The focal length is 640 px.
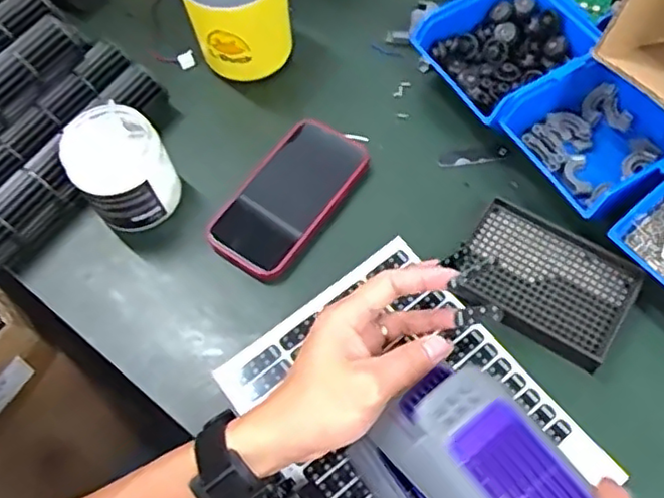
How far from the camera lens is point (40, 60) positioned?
0.59m

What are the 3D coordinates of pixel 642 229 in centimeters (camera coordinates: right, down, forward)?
(25.0, -1.6, 50.9)

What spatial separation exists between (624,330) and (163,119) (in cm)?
44.8

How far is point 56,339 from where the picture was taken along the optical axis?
2.834 ft

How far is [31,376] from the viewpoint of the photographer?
85.6cm

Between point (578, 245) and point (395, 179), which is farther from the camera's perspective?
point (395, 179)

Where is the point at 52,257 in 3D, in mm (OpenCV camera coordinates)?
(-238, 7, 564)

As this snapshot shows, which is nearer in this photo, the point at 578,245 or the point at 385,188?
the point at 578,245

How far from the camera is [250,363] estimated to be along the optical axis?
1.665 feet

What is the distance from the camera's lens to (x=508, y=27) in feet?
1.94

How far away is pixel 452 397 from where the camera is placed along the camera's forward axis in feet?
1.26

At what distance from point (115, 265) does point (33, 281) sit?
0.07m

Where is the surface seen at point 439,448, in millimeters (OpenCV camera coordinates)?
(64, 118, 378)

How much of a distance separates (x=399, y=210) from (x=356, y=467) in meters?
0.22

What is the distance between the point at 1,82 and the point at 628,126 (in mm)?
548

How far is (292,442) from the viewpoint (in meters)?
0.41

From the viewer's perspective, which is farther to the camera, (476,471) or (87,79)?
(87,79)

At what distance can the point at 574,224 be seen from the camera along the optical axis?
0.52 metres

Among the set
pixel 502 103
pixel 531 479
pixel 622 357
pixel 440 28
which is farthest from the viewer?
pixel 440 28

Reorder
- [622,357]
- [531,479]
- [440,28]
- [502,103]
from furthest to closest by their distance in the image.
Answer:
1. [440,28]
2. [502,103]
3. [622,357]
4. [531,479]

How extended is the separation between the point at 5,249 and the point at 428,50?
409 millimetres

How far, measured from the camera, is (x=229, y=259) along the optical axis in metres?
0.53

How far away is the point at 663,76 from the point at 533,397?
283mm
